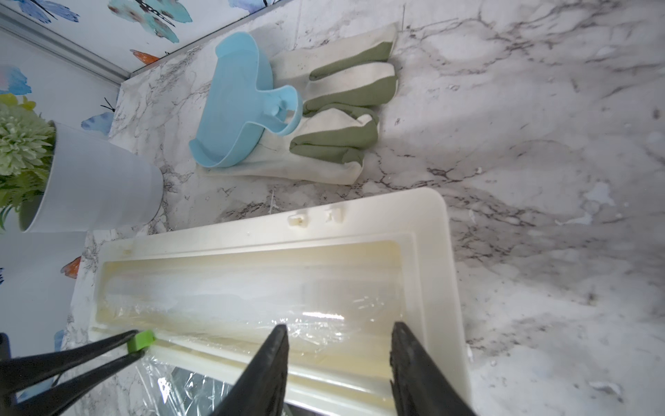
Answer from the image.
lateral move to align with the long cream box near <251, 233>: 0.047 metres to the left
